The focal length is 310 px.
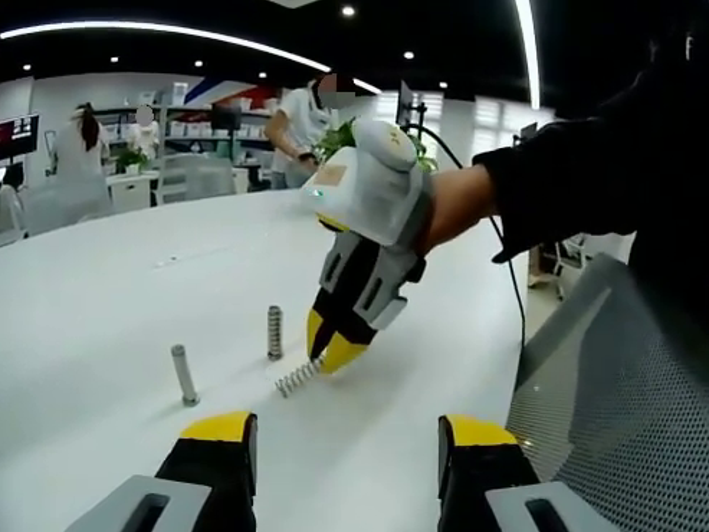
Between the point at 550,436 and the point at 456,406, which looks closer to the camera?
the point at 550,436

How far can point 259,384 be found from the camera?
260 mm

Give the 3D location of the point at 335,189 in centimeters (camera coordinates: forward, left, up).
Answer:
(18.8, 1.2, 4.9)

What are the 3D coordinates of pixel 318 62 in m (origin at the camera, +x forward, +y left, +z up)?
(4.451, 0.623, 3.579)

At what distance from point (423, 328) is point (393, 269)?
198mm

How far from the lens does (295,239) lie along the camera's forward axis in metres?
0.712

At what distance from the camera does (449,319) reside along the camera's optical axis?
0.421 meters

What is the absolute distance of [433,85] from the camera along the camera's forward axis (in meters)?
4.910

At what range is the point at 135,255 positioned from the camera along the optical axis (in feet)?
1.694

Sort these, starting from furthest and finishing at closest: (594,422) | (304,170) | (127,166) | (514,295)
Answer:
(127,166) > (304,170) > (514,295) > (594,422)

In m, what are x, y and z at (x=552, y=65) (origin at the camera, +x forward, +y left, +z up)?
(2.822, -2.721, 2.790)

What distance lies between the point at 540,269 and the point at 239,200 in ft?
10.401

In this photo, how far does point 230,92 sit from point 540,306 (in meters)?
6.416

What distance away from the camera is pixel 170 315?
1.123 ft

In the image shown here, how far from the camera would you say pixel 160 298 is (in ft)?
1.238

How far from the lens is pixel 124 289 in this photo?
1.250ft

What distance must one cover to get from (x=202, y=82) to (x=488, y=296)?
20.881ft

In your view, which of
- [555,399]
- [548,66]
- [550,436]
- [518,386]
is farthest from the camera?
[548,66]

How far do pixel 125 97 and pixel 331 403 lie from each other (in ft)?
19.621

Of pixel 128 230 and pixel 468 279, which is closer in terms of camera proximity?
pixel 468 279

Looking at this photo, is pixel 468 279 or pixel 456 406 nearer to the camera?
pixel 456 406

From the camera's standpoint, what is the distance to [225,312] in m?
0.371

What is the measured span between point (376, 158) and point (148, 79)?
6.129 m
